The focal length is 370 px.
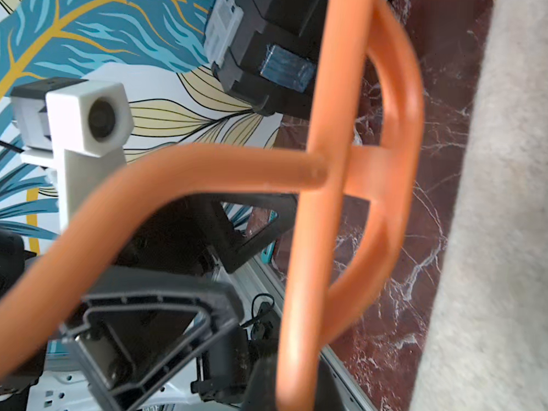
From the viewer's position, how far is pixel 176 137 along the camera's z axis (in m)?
0.706

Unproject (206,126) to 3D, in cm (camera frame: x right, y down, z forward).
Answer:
(-13.1, -14.8, 72.5)

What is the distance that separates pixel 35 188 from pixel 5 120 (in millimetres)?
113

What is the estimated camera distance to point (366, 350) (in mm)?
468

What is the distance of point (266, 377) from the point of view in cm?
8.8

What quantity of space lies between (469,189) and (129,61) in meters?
0.624

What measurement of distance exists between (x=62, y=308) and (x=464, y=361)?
12.1 centimetres

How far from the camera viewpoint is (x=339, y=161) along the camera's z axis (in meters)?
0.067

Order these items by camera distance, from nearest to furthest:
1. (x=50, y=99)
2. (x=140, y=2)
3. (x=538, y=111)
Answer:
(x=538, y=111)
(x=50, y=99)
(x=140, y=2)

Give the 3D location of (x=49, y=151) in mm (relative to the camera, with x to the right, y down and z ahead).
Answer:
(-114, -27, 193)

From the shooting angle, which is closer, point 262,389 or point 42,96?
point 262,389

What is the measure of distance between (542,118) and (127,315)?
7.04 inches

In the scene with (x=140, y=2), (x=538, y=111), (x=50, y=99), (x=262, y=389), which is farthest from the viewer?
(x=140, y=2)

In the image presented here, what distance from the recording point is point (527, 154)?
112 millimetres

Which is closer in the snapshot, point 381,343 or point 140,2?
point 381,343

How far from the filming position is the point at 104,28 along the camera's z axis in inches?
23.03

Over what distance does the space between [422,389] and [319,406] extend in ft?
0.274

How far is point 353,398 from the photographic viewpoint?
1.560 ft

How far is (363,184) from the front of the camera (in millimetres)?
81

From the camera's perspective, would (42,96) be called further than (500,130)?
Yes

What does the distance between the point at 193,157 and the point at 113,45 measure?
642mm

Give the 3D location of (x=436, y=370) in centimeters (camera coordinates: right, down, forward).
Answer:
(5.9, 5.4, 13.6)

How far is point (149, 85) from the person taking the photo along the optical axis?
64.9 cm
